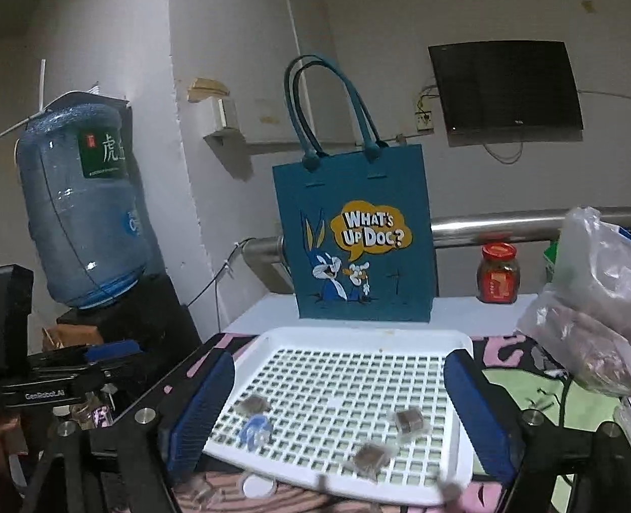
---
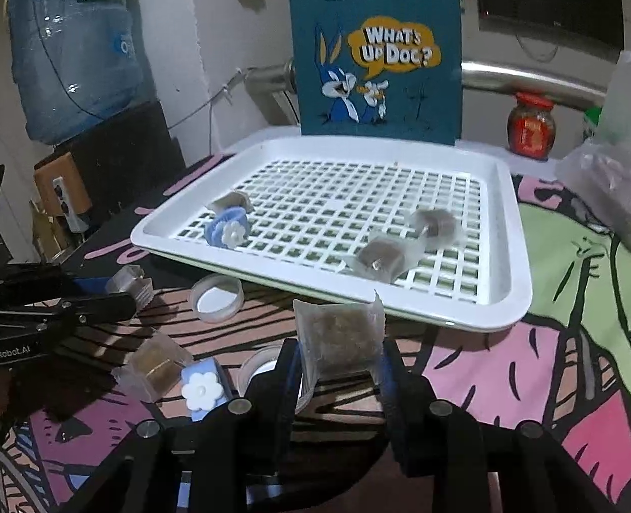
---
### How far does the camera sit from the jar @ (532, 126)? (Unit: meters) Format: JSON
{"result_m": 0.357}

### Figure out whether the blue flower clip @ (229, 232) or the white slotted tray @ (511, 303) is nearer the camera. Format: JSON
{"result": "white slotted tray"}

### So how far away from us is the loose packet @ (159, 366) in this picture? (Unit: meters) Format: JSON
{"result_m": 0.156}

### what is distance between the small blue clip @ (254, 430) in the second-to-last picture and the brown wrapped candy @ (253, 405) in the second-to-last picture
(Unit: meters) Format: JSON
{"result_m": 0.049}

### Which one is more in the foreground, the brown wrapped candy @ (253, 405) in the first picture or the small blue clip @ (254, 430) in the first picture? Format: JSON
{"result": "small blue clip"}

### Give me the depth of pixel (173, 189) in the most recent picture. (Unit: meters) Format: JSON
{"result_m": 0.417}

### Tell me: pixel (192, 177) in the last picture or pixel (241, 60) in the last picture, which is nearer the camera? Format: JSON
{"result": "pixel (192, 177) in the last picture"}

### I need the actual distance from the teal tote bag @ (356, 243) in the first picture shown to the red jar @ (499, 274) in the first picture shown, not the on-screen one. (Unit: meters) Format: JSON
{"result_m": 0.262}

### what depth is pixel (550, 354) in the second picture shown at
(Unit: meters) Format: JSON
{"result_m": 0.140}

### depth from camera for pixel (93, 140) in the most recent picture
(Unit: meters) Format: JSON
{"result_m": 0.390}

